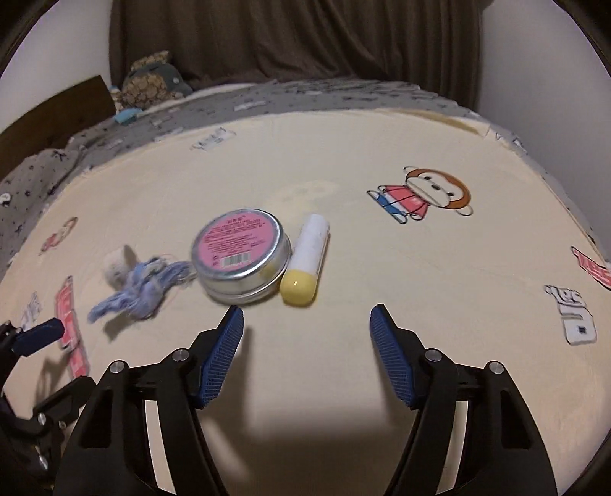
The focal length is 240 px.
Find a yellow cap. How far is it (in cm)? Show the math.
Position in the image: (298, 289)
Opposite edges: (280, 284), (315, 291)
Apparent size = √((315 - 280)² + (291 - 284)²) = 36 px
Physical size ≈ 2.1 cm
Distance from the camera = focal length × physical size / apparent size = 240 × 2.1 / 36 = 14.0 cm
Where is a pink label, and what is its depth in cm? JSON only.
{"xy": [241, 260], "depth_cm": 13.6}
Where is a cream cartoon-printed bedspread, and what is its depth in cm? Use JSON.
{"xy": [382, 275], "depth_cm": 15.0}
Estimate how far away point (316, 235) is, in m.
0.157
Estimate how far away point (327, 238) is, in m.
0.177
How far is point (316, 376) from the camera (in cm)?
11.0
